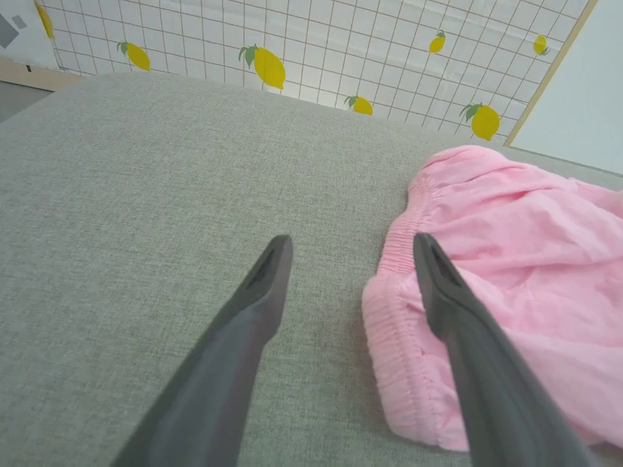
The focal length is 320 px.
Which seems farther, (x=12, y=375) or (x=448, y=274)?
(x=12, y=375)

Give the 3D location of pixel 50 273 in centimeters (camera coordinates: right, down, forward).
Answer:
(-13.2, 2.0, 17.0)

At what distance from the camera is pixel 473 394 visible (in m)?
0.06

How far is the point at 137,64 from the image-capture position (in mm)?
850

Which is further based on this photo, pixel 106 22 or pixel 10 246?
pixel 106 22

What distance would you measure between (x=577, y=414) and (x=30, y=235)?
28.7cm

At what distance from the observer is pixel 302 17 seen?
0.72 meters

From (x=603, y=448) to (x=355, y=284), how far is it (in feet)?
0.46

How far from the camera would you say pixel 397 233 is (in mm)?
197

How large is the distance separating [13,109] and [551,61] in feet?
4.55

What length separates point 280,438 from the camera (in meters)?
0.13

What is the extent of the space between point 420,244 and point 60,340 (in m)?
0.16

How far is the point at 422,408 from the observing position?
127 millimetres

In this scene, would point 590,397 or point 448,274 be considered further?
point 590,397

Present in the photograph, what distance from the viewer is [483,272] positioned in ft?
0.54

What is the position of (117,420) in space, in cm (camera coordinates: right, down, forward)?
(-7.6, 7.3, 13.0)

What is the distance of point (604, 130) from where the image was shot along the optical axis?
942 mm

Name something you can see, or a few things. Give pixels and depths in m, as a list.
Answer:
- lemon-patterned wall (270,65): 0.804 m
- garment (575,272): 0.171 m
